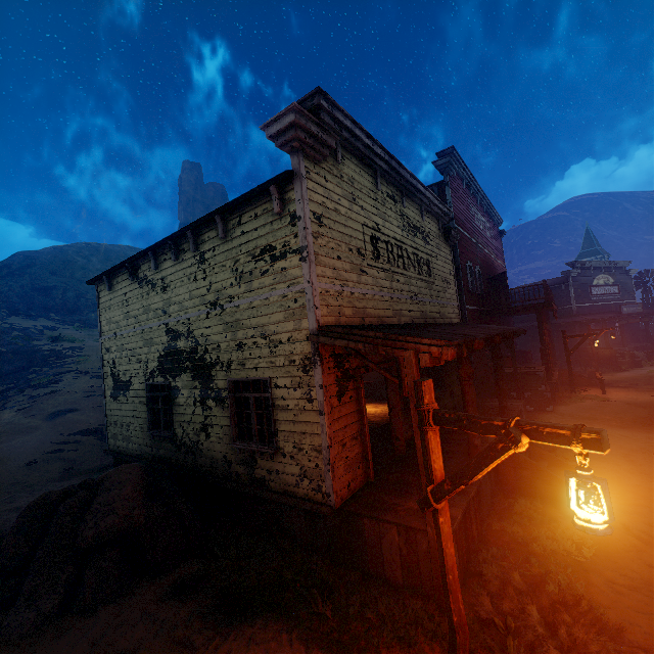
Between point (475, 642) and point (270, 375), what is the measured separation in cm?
497

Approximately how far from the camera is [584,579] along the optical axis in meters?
4.88

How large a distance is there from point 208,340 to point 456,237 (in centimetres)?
1116

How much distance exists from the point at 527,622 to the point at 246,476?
210 inches

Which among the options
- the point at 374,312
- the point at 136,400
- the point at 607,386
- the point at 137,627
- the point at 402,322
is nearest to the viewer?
the point at 137,627

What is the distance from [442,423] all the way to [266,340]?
428cm

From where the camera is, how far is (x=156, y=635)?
4738 mm

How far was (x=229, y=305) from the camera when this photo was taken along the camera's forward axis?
7.46m

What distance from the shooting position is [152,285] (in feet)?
31.4

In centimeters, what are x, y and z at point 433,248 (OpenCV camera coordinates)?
(401, -293, 1227)

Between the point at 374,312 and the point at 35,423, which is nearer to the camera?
the point at 374,312

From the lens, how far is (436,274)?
479 inches

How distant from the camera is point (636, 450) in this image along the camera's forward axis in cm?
930

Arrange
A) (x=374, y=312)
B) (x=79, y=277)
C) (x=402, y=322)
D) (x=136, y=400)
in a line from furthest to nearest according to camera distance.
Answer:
(x=79, y=277) > (x=136, y=400) > (x=402, y=322) > (x=374, y=312)

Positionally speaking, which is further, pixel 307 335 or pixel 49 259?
pixel 49 259

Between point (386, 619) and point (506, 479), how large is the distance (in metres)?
4.71

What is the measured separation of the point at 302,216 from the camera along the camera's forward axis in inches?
240

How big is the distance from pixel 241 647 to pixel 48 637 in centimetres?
310

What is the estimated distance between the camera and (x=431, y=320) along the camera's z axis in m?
11.1

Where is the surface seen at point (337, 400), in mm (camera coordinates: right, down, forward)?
(205, 1396, 6250)

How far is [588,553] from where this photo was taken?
538 centimetres

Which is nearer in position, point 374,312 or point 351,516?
point 351,516

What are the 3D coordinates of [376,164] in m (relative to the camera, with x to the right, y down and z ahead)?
(1.31, -4.31, 8.66)
